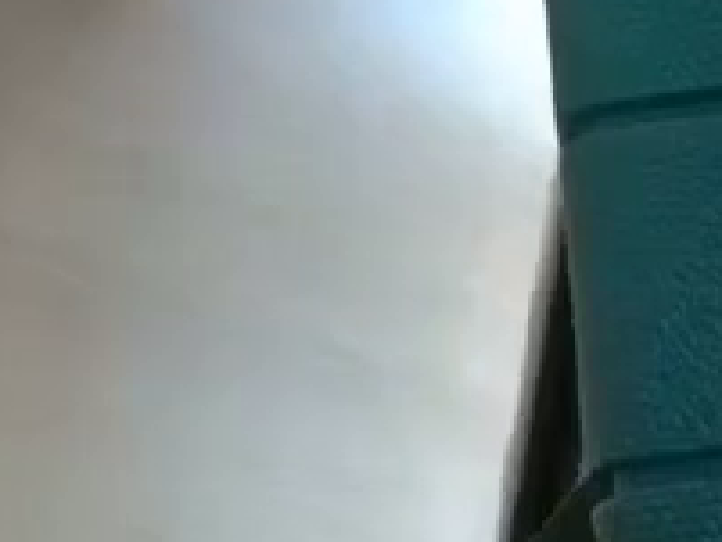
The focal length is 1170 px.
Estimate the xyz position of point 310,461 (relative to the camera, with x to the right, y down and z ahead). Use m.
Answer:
(-0.010, 0.042, 0.265)

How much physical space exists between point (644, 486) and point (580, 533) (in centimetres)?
1.3

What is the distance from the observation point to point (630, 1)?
0.284ft

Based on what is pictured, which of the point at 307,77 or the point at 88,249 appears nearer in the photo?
the point at 88,249

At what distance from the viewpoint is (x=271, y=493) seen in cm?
25.7

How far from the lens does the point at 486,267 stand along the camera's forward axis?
0.31 m

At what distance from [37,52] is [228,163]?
45 millimetres

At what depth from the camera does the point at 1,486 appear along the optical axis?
0.21 meters

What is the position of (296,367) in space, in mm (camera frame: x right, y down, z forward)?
(-13, 21, 262)

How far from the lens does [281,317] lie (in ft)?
0.85

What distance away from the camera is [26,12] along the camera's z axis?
0.21 meters

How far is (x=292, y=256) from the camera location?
0.26 m

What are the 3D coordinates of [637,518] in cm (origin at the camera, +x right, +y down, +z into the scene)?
(1.9, 1.7, 7.9)

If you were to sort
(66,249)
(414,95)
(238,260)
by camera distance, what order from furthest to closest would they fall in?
(414,95), (238,260), (66,249)

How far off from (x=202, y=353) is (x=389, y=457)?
0.06m

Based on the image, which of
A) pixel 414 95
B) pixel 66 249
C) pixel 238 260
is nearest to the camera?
pixel 66 249

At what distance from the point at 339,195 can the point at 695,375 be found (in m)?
0.19

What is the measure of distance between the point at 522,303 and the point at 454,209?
0.04 meters

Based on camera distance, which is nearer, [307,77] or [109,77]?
[109,77]

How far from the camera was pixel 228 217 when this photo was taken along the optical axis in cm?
24.6

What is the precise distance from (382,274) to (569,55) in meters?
0.20

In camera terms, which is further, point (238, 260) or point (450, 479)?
point (450, 479)

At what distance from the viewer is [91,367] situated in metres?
0.22
